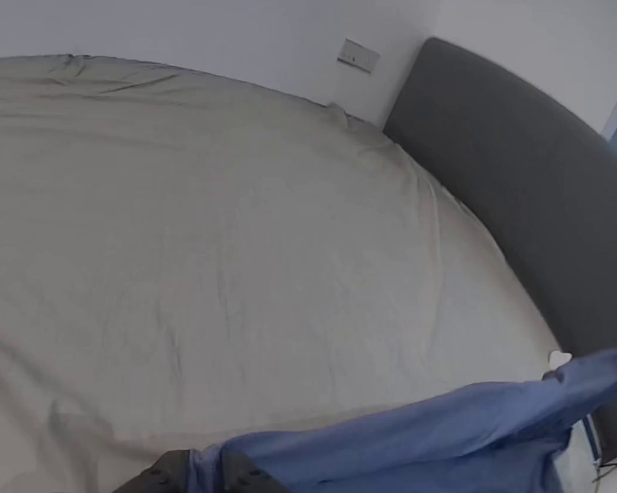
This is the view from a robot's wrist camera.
[request] What depth would a depth sensor at the camera report for the surface at <442, 270>? Use cm.
[reply] Roughly 66.7cm
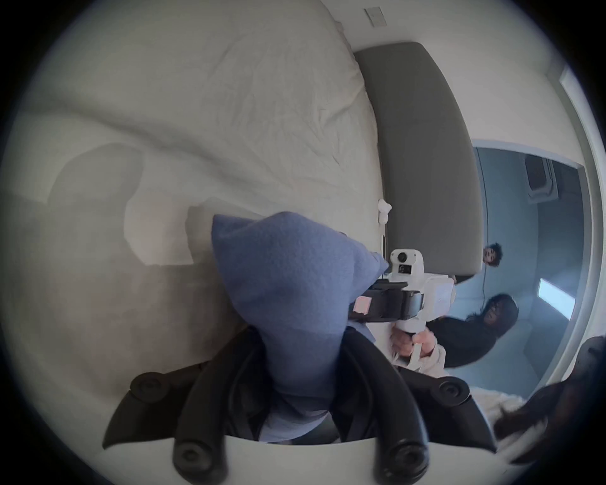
[request] What depth would a depth sensor at the camera report for the surface at <376, 93>? Use cm.
[reply] Roughly 71.0cm
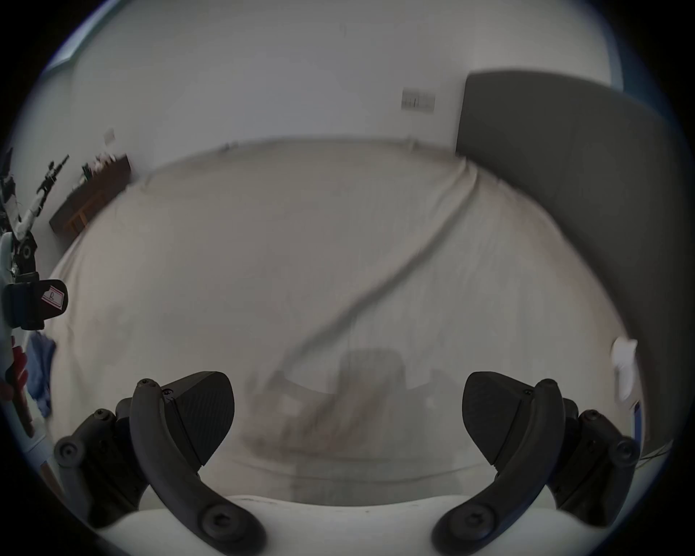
[request] What depth would a depth sensor at the camera report for the surface at <525, 251>? Use cm.
[reply] Roughly 23.7cm
